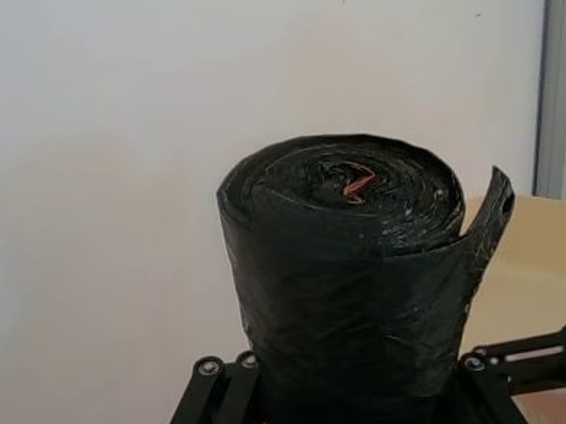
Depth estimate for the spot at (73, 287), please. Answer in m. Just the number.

0.223

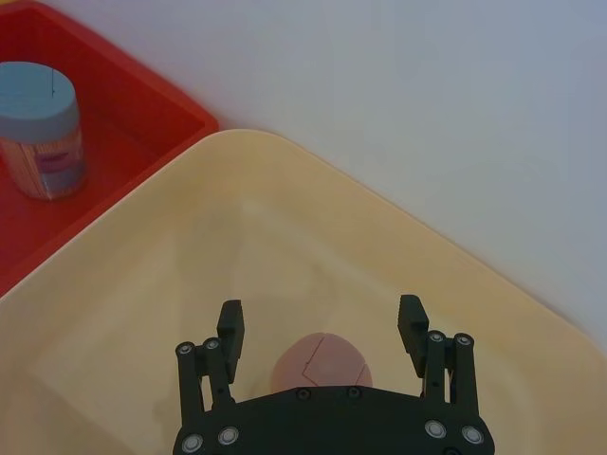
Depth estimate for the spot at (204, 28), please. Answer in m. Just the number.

0.250

